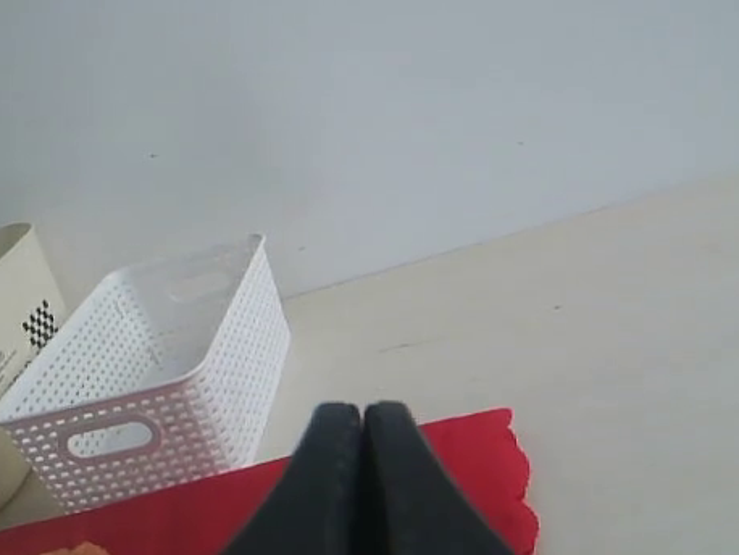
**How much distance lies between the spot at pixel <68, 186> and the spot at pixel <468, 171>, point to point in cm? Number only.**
34.7

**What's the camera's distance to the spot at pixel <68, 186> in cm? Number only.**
68.9

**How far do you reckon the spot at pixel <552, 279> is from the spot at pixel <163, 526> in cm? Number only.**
32.8

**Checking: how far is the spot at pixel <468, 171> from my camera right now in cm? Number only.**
67.6

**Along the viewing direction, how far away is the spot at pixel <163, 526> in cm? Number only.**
47.4

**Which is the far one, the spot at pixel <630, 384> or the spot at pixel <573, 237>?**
spot at pixel <573, 237>

